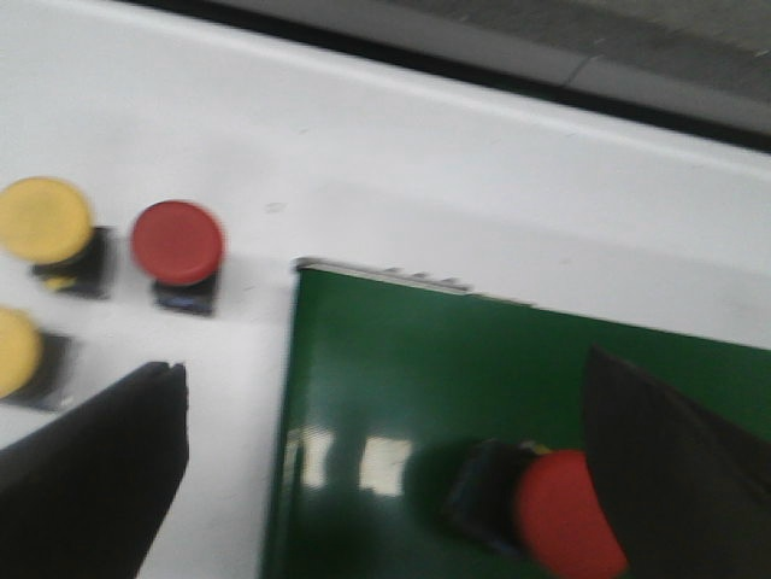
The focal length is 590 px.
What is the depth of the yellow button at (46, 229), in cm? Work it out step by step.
Real size ≈ 3.6 cm
Edge pixels: (46, 177), (46, 263)
Size in pixels = 263 - 177 = 86 px
Depth = focal length * real size / size in pixels = 590 * 3.6 / 86 = 24.7 cm
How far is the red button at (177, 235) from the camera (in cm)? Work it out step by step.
Real size ≈ 3.7 cm
Edge pixels: (177, 200), (177, 285)
Size in pixels = 285 - 200 = 85 px
Depth = focal length * real size / size in pixels = 590 * 3.7 / 85 = 25.7 cm
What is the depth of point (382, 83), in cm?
37.9
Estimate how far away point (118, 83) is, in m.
0.338
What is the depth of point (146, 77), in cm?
34.3
